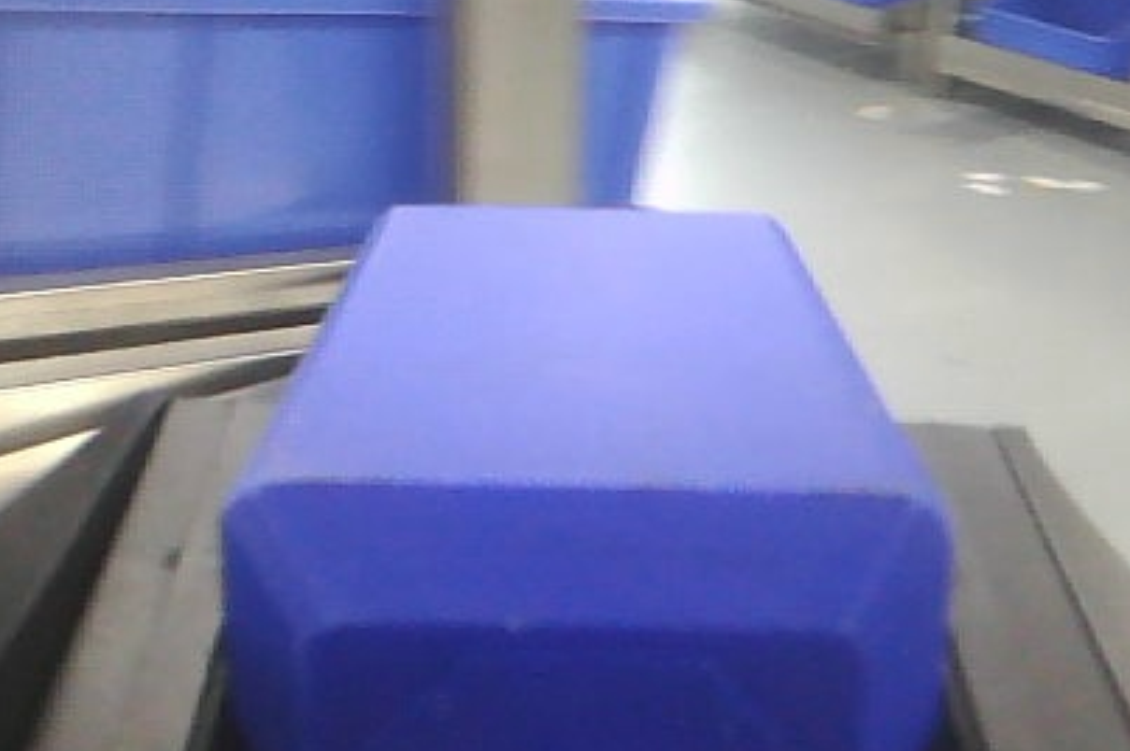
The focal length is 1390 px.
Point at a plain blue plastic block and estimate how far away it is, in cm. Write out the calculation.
Position in the image: (587, 570)
Opposite edges: (225, 574), (949, 574)
Apparent size = 949 - 225 = 724 px
True size ≈ 4.0 cm
Depth = focal length * true size / apparent size = 1390 * 4.0 / 724 = 7.7 cm
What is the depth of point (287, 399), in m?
0.088
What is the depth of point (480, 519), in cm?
7.6
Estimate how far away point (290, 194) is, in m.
0.745
